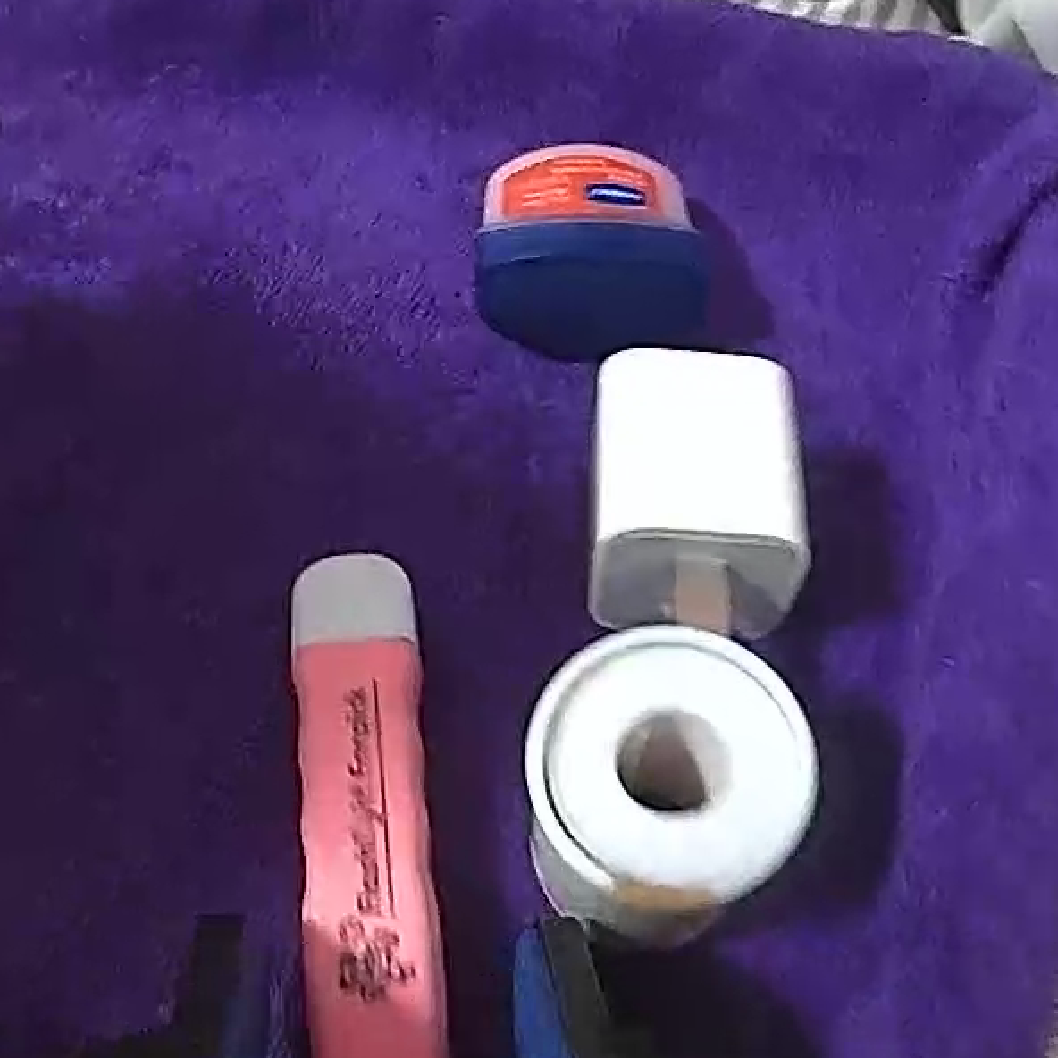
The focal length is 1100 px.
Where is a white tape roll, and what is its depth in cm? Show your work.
Location: (671, 756)
Opposite edges: (528, 785), (817, 785)
Apparent size = 817 - 528 = 289 px
Physical size ≈ 3.0 cm
Distance from the camera = focal length × physical size / apparent size = 1100 × 3.0 / 289 = 11.4 cm
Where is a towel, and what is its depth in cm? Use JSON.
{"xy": [193, 265], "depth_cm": 19.0}
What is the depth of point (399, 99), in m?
0.192
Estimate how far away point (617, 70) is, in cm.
17.2
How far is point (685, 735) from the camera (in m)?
0.112
